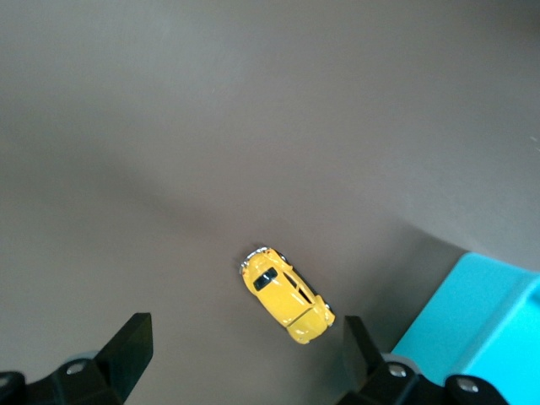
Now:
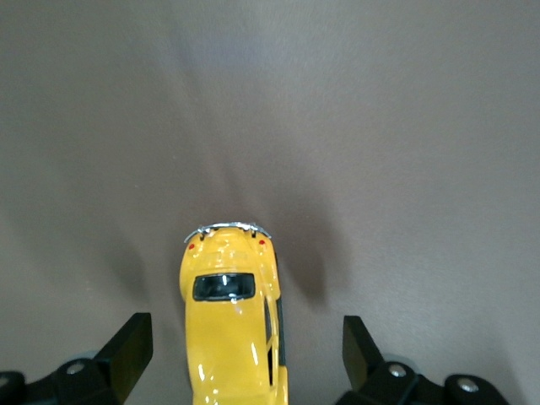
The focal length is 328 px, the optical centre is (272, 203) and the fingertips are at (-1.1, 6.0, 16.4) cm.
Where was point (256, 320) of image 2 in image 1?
[285, 283]
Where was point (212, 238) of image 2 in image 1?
[249, 264]
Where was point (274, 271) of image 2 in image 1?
[281, 260]
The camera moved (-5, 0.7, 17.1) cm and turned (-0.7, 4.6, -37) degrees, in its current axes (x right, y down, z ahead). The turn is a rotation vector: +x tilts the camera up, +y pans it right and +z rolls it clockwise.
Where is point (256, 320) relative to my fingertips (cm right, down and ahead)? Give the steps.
Same point in image 1: (285, 283)
Lens distortion: small
Corrected for the turn = (285, 283) rotated by (0.7, -4.6, 37) degrees = (211, 263)
Shift in y = 263 - 320 = -57 px
Pixels from centre = 263 - 203 = 60 px
Depth = (focal length × move down - pixels from centre × move ahead) / shift = (328 × 0.7 - 60 × 17.1) / (-57) = (229.6 - 1026) / (-57) = -796.4 / (-57) = 14.0 cm
Right of the camera = (x - centre x) × depth / focal length = (256 - 272) × 14.0 / 328 = -0.7 cm
Down from the camera = (y - centre y) × depth / focal length = (320 - 203) × 14.0 / 328 = 5.0 cm
Offset = (right, down, depth) - fingertips = (-0.7, 5.0, 14.0) - (-1.1, 6.0, 16.4) = (0.4, -1.0, -2.4) cm
Between the fingers? maybe
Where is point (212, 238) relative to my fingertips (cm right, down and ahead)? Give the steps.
Same point in image 1: (249, 264)
Lens distortion: small
Corrected for the turn = (249, 264) rotated by (0.7, -4.6, 37) degrees = (193, 226)
Shift in x = 193 - 212 = -19 px
Pixels from centre = 193 - 272 = -79 px
Depth = (focal length × move right - pixels from centre × move ahead) / shift = (328 × (-5) - (-79) × 17.1) / (-19) = (-1640 - (-1350.9)) / (-19) = -289.1 / (-19) = 15.2 cm
Right of the camera = (x - centre x) × depth / focal length = (212 - 272) × 15.2 / 328 = -2.8 cm
Down from the camera = (y - centre y) × depth / focal length = (238 - 203) × 15.2 / 328 = 1.6 cm
Offset = (right, down, depth) - fingertips = (-2.8, 1.6, 15.2) - (-1.1, 6.0, 16.4) = (-1.7, -4.4, -1.2) cm
Between the fingers? no
